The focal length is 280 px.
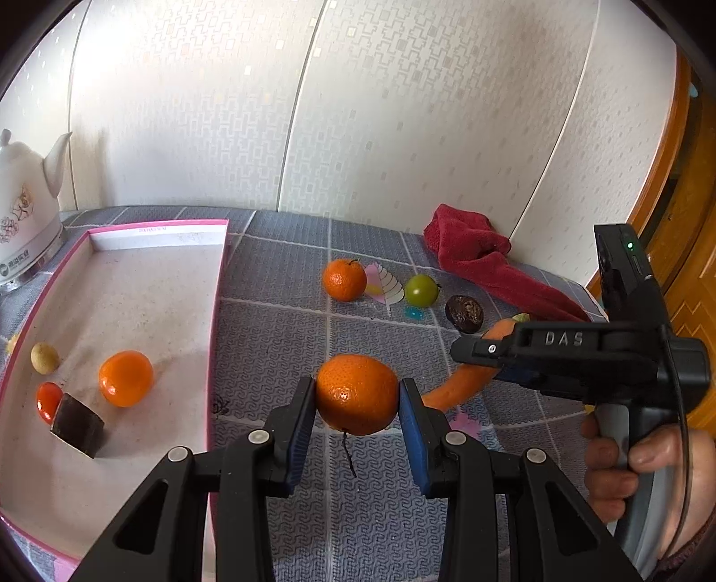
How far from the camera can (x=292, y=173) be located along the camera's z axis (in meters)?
0.33

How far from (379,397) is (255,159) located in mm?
334

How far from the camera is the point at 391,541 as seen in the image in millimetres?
117

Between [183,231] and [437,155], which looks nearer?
[183,231]

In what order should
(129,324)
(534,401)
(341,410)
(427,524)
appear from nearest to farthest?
(341,410)
(427,524)
(129,324)
(534,401)

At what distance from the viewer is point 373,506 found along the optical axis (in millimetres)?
132

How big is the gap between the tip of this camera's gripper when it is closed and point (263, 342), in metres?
0.10

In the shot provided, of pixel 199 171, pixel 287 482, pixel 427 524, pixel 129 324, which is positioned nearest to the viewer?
pixel 287 482

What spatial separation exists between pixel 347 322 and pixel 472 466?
0.18 m

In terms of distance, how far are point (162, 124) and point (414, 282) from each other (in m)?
0.38

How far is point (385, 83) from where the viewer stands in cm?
24.8

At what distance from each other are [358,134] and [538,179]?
307 mm

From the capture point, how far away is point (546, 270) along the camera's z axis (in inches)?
19.46

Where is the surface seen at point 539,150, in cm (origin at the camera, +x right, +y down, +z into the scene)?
(29.5, -25.9, 31.1)

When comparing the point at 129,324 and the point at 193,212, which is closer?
the point at 129,324

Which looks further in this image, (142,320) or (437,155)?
(437,155)

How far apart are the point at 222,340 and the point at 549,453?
294 mm

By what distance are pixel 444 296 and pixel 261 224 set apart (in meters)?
0.23

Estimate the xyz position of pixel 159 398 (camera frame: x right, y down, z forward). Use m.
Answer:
(-0.127, 0.056, 0.139)

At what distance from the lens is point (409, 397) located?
0.335 ft

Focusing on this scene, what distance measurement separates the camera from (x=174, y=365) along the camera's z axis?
0.16 m

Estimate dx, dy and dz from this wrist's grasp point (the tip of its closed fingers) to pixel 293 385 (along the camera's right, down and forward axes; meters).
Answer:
(-0.042, 0.015, 0.049)

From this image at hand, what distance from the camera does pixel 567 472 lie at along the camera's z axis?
16.5 centimetres

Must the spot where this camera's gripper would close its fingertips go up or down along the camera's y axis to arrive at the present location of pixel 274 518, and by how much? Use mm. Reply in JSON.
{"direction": "down", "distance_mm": 77}

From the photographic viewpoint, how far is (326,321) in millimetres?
230

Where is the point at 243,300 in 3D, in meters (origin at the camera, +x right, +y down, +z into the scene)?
(-0.096, -0.010, 0.221)

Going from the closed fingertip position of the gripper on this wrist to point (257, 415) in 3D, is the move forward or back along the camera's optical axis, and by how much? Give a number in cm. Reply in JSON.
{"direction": "forward", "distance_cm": 2.6}
